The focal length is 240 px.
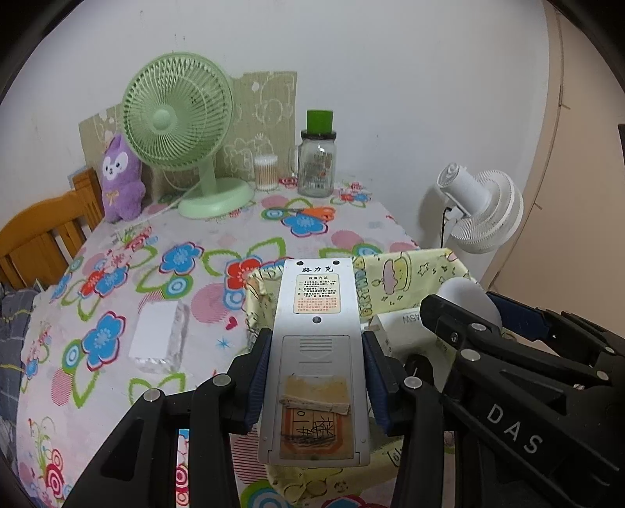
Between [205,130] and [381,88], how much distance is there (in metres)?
0.46

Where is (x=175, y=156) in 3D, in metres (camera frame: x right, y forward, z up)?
(-0.230, 0.313, 0.193)

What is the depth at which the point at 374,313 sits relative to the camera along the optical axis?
23.8cm

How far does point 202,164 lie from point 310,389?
47.1cm

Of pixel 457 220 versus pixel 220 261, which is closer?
pixel 220 261

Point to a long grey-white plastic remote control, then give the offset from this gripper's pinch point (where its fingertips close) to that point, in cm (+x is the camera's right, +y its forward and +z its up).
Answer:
(316,351), offset (0.1, -2.7, 0.0)

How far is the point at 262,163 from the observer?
480 mm

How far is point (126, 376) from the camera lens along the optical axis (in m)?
0.19

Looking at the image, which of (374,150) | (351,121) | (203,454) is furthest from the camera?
(374,150)

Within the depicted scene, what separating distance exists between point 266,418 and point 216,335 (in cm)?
18.8

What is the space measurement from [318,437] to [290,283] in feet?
0.27

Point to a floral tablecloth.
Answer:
(175, 258)

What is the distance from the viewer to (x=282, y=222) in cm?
41.9

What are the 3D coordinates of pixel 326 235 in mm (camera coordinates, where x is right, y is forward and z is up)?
(18, 393, 62)

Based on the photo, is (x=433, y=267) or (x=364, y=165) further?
(x=364, y=165)

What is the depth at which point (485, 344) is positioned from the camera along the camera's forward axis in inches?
2.75

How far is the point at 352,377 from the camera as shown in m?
0.09

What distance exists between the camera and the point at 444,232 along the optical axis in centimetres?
65.2

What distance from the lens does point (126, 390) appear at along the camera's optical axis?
0.581 ft

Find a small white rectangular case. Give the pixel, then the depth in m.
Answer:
[156,338], 0.203 m
